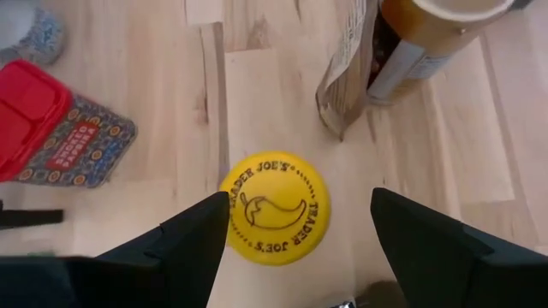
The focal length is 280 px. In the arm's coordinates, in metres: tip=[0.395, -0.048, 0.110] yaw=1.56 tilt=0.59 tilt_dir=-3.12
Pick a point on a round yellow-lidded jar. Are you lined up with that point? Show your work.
Round yellow-lidded jar: at (274, 206)
Going straight down, the gripper lands at: (301, 205)
Error right in the image ≈ -0.011 m
Error up in the image ≈ -0.001 m
Image right, in the arm's axes = (cos(yaw), sin(yaw)) = (cos(1.56), sin(1.56)) = (0.011, 1.000)
Image up, in the arm's axes = (-sin(yaw), cos(yaw)) = (-1.000, 0.011)
Move = error right × image right + error up × image up = -0.011 × (0.011, 1.000) + (-0.001) × (-1.000, 0.011) = (0.001, -0.011) m
Goal = tip + move = (0.395, -0.048) + (0.001, -0.011) = (0.396, -0.059) m
Distance to move = √(0.001² + (-0.011)²) = 0.011 m
Lined up (within 0.02 m)? 0.011 < 0.02, so yes
